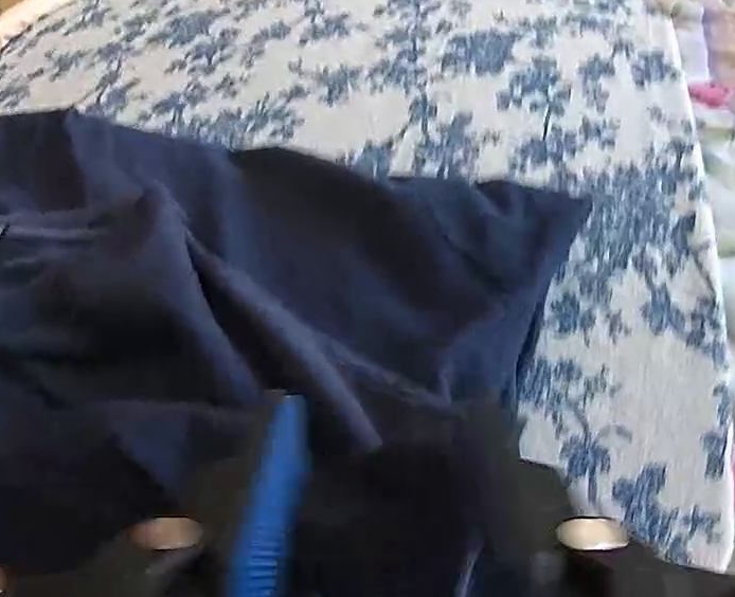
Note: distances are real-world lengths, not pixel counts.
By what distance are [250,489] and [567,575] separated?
43mm

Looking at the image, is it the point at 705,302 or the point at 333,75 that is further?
the point at 333,75

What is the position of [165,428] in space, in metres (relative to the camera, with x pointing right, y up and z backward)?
(-0.065, -0.043, -0.205)

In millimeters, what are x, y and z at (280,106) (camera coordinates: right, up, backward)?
(-51, 110, -368)

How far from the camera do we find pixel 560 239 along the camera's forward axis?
0.247m

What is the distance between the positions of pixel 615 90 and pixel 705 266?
145 mm

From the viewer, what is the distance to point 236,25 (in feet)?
1.476

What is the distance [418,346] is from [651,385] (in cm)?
8.6

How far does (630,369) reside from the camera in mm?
229

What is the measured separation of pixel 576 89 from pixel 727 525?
262 millimetres

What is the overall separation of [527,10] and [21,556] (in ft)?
1.461

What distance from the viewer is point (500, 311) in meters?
0.228

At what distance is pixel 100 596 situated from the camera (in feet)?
0.217

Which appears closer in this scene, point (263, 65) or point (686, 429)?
point (686, 429)

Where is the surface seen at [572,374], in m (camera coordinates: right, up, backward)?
(0.073, -0.028, -0.230)

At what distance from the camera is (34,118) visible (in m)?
0.346

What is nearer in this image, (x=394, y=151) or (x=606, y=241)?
(x=606, y=241)

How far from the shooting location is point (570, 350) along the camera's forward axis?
0.237m

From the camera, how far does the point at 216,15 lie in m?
0.468

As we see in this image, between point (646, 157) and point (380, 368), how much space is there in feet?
0.616

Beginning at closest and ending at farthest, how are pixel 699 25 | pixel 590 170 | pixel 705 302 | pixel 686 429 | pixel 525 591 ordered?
pixel 525 591 < pixel 686 429 < pixel 705 302 < pixel 590 170 < pixel 699 25

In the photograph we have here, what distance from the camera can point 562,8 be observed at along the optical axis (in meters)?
0.433

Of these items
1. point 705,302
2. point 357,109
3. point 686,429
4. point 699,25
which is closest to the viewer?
point 686,429
